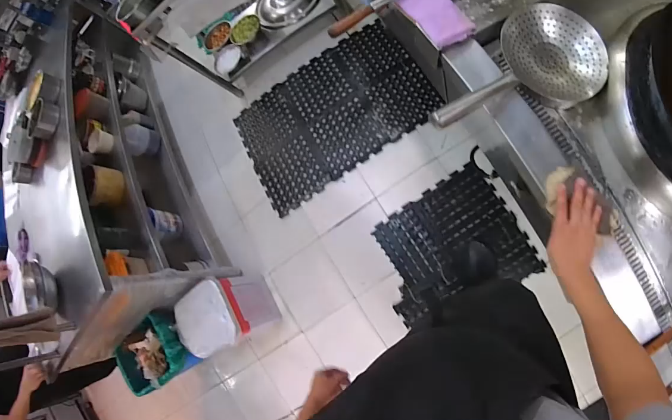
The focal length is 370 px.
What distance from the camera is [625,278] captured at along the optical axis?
51.0 centimetres

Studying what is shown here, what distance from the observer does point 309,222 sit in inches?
59.98

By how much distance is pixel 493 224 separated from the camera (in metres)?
1.29

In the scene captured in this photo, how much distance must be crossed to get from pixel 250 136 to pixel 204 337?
907mm

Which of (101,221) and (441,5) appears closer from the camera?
(441,5)

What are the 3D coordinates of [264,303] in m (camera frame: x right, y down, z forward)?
(-0.323, 0.397, 1.554)

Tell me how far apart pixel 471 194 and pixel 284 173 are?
79.0 cm

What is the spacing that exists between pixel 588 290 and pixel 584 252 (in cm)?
7.7

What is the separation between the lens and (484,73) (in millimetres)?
634

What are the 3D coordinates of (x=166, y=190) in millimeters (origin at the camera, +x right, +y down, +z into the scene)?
(-831, -108, 1640)

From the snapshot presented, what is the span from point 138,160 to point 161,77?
58.3 cm

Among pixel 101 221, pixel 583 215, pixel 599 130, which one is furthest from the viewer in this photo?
pixel 101 221

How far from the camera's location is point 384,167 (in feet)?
4.73

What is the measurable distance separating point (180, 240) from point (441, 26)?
1.34 meters

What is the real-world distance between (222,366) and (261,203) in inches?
31.37

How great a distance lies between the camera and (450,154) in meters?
1.37

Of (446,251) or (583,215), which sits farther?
(446,251)

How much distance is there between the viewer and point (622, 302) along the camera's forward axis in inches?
19.85

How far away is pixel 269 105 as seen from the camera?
1645mm

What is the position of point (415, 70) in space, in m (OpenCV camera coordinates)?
(0.304, -0.587, 1.423)

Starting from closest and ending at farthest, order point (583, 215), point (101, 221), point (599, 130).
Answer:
point (583, 215)
point (599, 130)
point (101, 221)

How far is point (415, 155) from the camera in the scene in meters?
1.41

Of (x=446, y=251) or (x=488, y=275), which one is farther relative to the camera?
(x=446, y=251)
